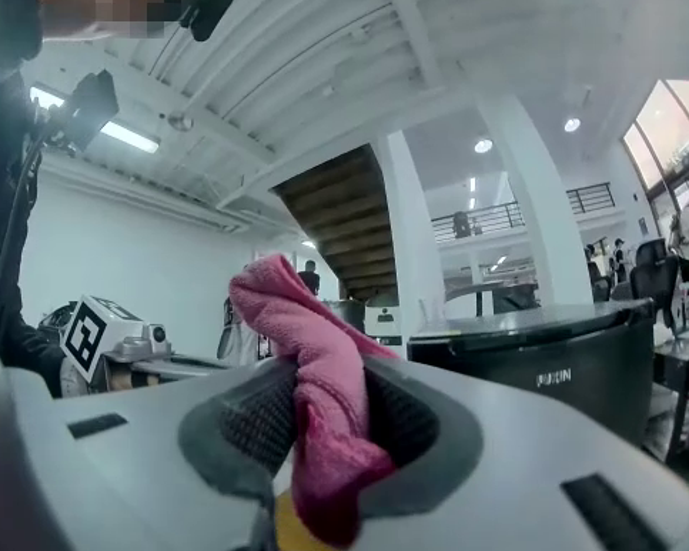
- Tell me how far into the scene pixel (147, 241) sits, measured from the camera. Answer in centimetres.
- I'd estimate 214.3 centimetres.
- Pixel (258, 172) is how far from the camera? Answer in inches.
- About 83.0 inches from the camera.
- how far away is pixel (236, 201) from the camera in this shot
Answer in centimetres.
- It's roughly 268.7 centimetres from the lens.
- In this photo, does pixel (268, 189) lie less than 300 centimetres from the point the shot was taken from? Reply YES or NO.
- YES
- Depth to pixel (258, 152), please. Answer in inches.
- Roughly 74.8 inches from the viewpoint.
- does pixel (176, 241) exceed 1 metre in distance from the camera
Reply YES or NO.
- YES
